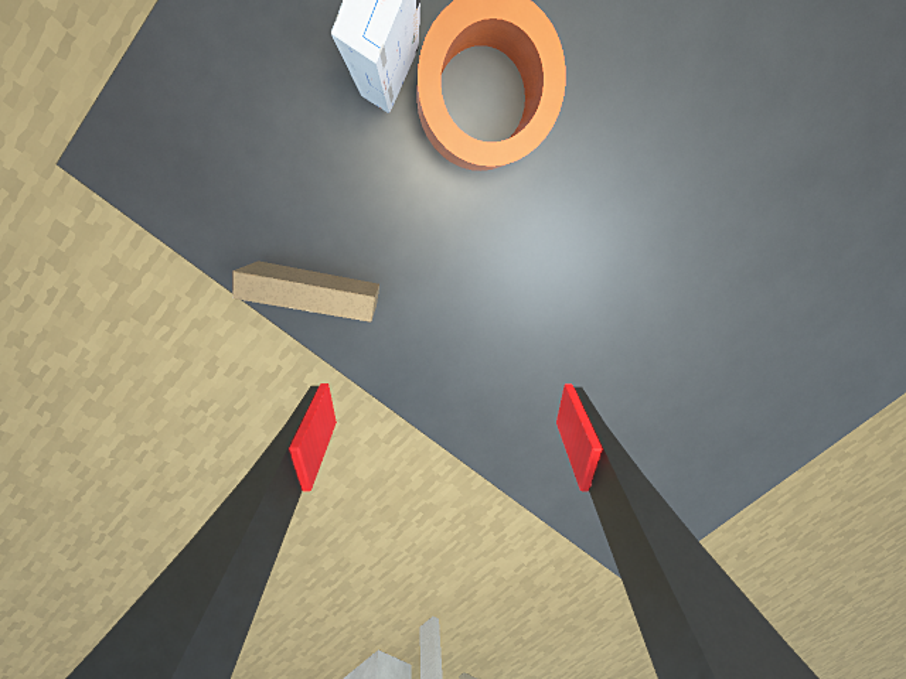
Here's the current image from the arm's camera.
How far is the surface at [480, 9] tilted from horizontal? Roughly 0 deg
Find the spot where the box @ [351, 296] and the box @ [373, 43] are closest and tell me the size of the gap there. Roughly 5.7 inches
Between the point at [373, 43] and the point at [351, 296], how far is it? Roughly 6.7 inches
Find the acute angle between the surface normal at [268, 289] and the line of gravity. Roughly 0 deg
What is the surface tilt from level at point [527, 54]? Roughly 90 deg
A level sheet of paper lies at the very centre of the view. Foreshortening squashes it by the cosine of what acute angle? Roughly 22 deg
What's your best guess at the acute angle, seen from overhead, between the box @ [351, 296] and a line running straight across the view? Roughly 12 deg
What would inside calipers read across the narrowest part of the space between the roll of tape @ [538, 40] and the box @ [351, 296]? Roughly 5.1 inches
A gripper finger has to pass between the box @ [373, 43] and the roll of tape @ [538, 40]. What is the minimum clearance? Roughly 0.3 inches
